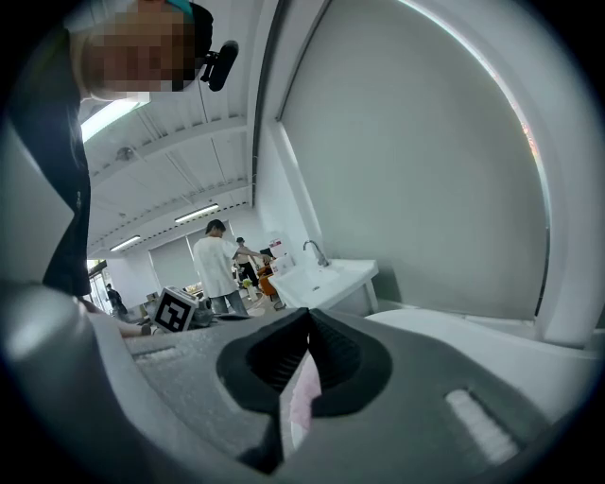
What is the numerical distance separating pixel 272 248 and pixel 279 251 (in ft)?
0.419

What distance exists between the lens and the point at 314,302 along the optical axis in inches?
25.42

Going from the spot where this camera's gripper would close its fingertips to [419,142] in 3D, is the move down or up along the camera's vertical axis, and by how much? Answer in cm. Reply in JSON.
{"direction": "up", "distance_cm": 48.5}

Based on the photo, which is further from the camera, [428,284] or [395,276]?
[395,276]

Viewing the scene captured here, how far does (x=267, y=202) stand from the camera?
2614 mm

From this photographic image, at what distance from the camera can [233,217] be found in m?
4.399

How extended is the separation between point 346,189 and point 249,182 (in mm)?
2812

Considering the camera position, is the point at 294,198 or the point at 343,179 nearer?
the point at 343,179

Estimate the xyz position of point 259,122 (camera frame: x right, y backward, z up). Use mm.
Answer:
(-664, -1710, 1682)

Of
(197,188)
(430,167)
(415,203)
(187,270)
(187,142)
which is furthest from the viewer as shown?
(187,270)

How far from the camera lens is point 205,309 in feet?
0.706

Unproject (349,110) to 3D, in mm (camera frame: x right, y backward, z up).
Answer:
(280, -706, 805)

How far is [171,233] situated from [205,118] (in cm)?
412.2

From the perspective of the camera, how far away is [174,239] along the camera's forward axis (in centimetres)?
366.7

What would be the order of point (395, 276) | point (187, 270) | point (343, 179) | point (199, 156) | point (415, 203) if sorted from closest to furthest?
1. point (415, 203)
2. point (395, 276)
3. point (343, 179)
4. point (199, 156)
5. point (187, 270)

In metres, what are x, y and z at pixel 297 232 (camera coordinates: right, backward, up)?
(-0.093, -1.735, 0.065)

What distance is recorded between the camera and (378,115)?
1.893ft

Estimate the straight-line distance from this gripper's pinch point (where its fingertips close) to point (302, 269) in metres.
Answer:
1.346

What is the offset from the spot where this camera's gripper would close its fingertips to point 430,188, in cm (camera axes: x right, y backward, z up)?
(58.4, -40.7, 27.7)

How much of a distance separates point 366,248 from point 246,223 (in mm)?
4305

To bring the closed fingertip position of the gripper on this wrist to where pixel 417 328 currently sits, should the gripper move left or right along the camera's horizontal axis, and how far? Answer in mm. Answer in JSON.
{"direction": "right", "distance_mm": 491}

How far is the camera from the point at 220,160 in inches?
89.07

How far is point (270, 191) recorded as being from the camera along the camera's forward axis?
7.287 ft

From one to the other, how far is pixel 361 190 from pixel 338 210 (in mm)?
301

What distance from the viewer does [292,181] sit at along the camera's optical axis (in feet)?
4.916

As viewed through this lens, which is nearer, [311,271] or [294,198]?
[311,271]

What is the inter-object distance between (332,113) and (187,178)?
2898 mm
